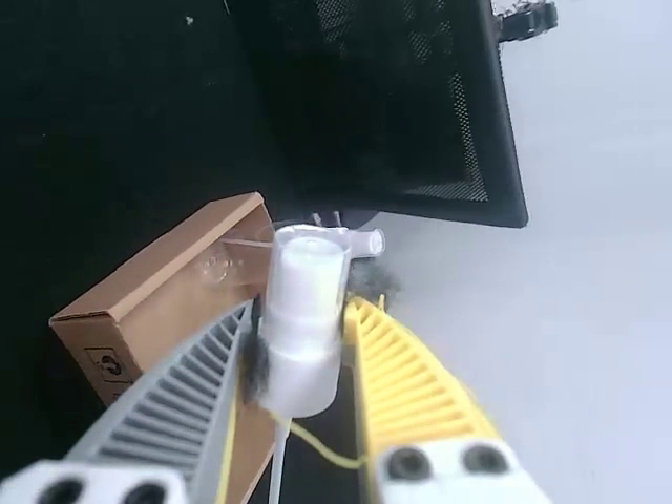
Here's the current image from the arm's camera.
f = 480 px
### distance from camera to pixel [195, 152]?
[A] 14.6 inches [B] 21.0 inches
[A] 14.6 inches

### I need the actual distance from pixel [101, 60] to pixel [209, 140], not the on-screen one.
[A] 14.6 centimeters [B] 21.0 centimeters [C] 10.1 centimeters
[C] 10.1 centimeters

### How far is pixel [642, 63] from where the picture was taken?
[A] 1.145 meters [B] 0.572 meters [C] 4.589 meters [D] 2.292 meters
[A] 1.145 meters

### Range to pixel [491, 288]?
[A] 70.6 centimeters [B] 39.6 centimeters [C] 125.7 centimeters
[C] 125.7 centimeters

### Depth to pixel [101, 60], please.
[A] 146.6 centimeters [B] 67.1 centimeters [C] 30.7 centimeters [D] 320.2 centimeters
[C] 30.7 centimeters

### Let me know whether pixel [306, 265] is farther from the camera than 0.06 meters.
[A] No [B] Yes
[B] Yes

